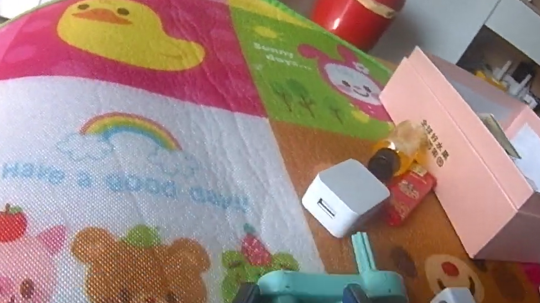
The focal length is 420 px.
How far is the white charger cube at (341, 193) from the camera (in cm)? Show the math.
Actual size ≈ 3.6 cm
Edges: (320, 171), (366, 219)
Size in the image = sqrt((366 - 320)^2 + (219 - 171)^2) = 66 px
Distance from the camera = focal length * actual size / size in the image = 420 * 3.6 / 66 = 22.9 cm
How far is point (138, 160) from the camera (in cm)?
19.8
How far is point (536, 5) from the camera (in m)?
1.592
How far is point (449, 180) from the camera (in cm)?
30.5
